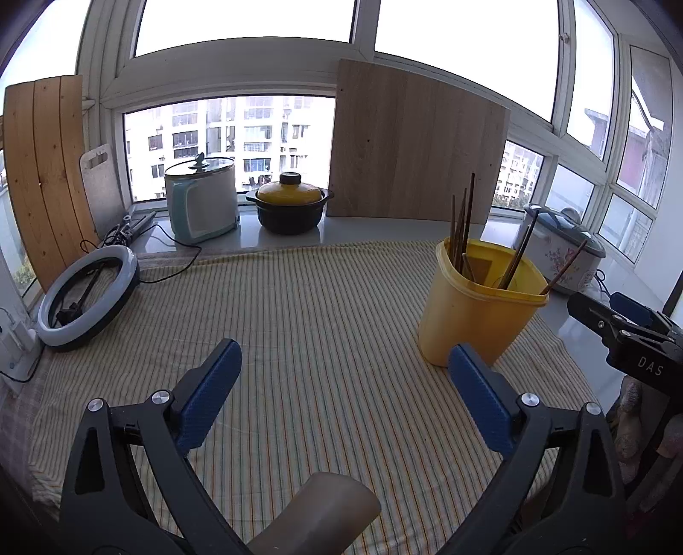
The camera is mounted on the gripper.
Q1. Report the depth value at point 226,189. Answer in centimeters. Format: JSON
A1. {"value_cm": 48.9}

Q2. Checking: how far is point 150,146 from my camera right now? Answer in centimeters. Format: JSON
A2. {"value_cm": 51.6}

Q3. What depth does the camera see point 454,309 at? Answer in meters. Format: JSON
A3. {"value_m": 0.255}

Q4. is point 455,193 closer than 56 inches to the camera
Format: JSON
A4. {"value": true}

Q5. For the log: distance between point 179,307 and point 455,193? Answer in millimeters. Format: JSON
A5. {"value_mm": 746}

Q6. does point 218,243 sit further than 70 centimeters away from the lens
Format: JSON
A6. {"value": false}

